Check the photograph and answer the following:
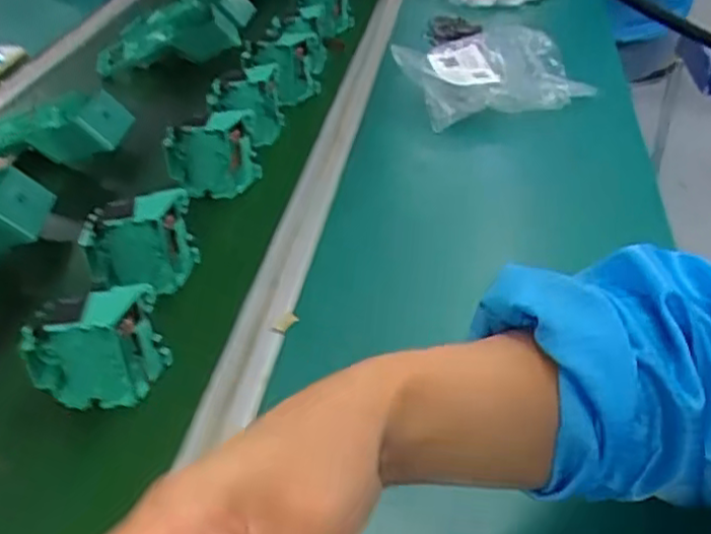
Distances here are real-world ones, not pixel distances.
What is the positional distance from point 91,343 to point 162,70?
1.998ft

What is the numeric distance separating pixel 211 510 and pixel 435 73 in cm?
65.0

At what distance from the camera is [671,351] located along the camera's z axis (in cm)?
32.3

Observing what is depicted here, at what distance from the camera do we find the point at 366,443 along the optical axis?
0.744 ft

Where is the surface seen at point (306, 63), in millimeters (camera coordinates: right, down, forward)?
(-56, -235, 831)

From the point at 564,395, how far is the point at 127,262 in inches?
14.77

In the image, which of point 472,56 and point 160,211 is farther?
point 472,56

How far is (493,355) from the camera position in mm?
301

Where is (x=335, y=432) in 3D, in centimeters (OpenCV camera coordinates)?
(-0.6, 5.3, 22.8)

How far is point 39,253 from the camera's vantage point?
62.6 centimetres

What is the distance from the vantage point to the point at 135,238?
1.789 feet

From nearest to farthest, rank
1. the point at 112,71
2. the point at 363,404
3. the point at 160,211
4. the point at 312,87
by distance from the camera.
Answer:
the point at 363,404
the point at 160,211
the point at 312,87
the point at 112,71

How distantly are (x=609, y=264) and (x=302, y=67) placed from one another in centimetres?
53.7

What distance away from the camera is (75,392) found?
48.1cm

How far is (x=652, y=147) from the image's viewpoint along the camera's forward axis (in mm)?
1930

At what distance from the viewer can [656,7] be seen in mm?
1435

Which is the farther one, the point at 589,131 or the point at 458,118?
the point at 589,131

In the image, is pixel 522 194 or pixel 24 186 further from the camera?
pixel 522 194

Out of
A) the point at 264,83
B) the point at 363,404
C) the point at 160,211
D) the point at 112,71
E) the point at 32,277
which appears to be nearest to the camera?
the point at 363,404

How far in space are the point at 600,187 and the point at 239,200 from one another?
60.2 cm

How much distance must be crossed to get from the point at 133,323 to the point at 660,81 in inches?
60.34

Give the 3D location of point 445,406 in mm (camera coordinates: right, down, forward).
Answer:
(35, 54, 278)

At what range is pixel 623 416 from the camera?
30.6 centimetres
